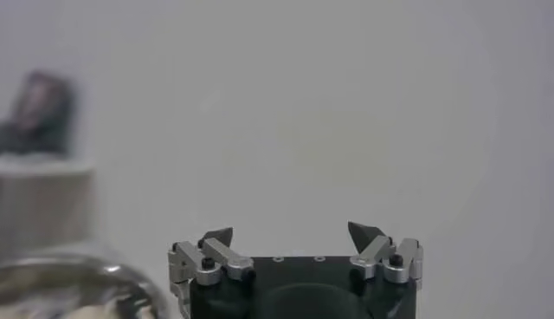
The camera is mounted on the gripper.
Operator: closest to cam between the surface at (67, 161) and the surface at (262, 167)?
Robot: the surface at (262, 167)
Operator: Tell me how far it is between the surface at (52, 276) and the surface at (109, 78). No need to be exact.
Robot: 62 centimeters
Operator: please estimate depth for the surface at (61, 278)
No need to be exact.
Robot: 40 centimeters
